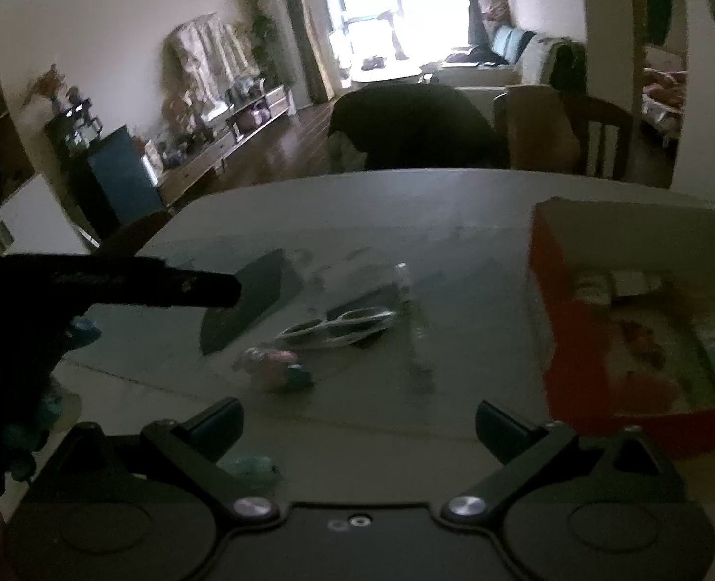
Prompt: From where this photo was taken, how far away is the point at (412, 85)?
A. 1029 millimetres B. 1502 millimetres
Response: A. 1029 millimetres

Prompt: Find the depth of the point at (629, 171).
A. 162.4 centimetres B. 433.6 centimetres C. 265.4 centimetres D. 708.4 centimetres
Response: A. 162.4 centimetres

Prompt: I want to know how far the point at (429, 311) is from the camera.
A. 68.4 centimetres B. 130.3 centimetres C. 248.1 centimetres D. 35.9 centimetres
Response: D. 35.9 centimetres

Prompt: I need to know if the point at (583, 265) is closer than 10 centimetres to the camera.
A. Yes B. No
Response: B. No

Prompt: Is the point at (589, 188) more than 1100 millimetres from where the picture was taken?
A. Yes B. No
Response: B. No

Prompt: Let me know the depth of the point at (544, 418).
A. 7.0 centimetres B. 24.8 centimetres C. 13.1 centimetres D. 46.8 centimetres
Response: B. 24.8 centimetres

